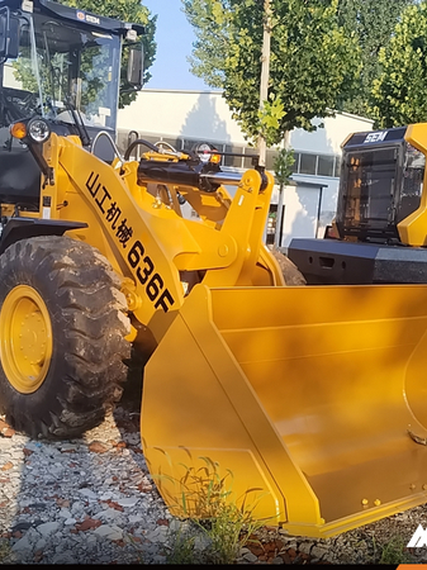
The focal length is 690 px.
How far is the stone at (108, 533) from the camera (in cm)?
319.3
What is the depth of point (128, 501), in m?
3.50
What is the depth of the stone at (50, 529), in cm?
319.7
